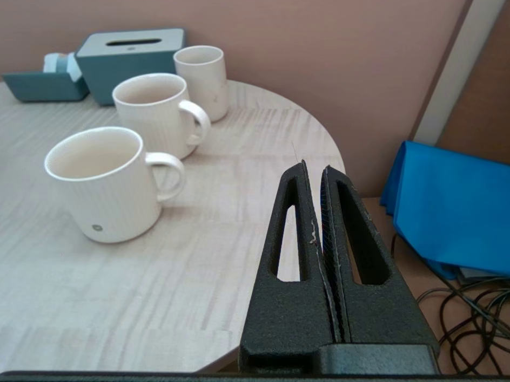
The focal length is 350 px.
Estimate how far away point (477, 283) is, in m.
0.65
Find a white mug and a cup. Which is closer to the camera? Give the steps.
White mug: at (98, 162), depth ≈ 37.6 cm
Cup: at (209, 95), depth ≈ 52.9 cm
Compare the depths: 37.6 < 52.9
Closer: white mug
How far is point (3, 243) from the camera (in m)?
0.36
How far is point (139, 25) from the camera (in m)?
0.64
